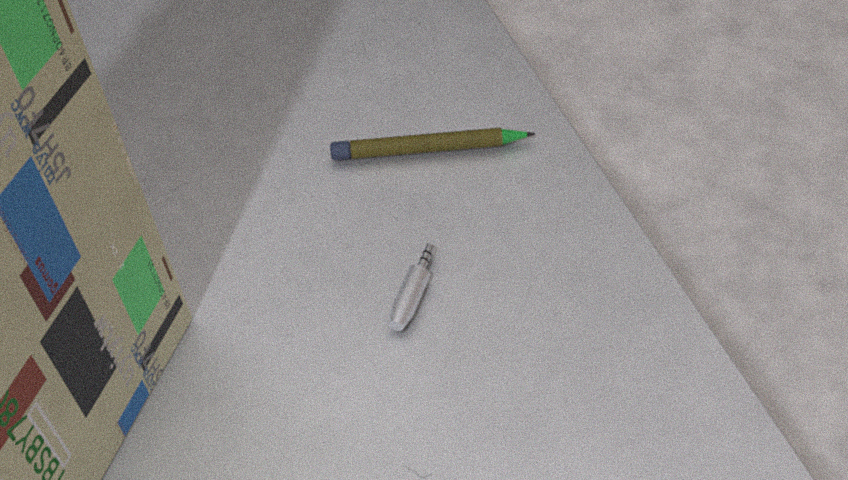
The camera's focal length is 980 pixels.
How far is it from the pen @ (424, 143) over to the plug @ (410, 291) (m)?
~0.08 m.
The plug @ (410, 291) is how far from the camera (m)?
~0.36 m.
Distance of pixel (56, 149) from camera < 0.11 m?
No.
Which object lies further away from the lens, pixel (655, 197) or the pen @ (424, 143)?
Pixel (655, 197).
Depth reading at pixel (42, 43) (m)?
~0.25 m.
Is the camera more than 0.2 m away from pixel (485, 195)?
Yes.
